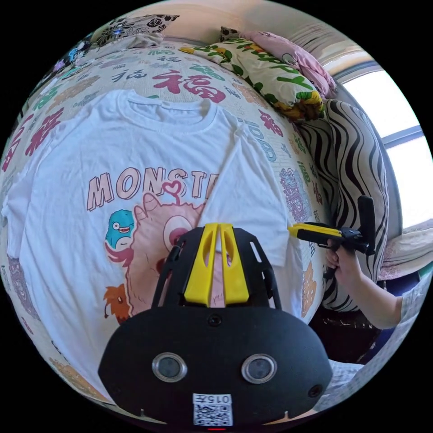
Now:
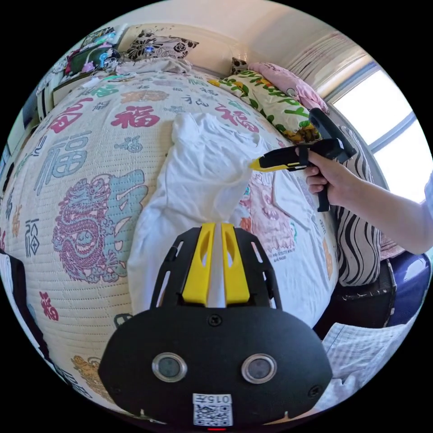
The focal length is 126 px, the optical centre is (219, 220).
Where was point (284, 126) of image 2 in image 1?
[275, 96]
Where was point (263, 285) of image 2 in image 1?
on the gripper
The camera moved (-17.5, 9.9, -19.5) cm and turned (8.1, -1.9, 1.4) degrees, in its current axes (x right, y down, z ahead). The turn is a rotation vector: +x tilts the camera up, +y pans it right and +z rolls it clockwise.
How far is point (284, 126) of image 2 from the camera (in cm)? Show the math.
In image 1: (275, 96)
Lens distortion: too large to triangulate
Estimated depth ≈ 67.4 cm
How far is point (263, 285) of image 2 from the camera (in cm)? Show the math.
In image 1: it moves with the camera, so can't triangulate
Estimated depth ≈ 6.5 cm
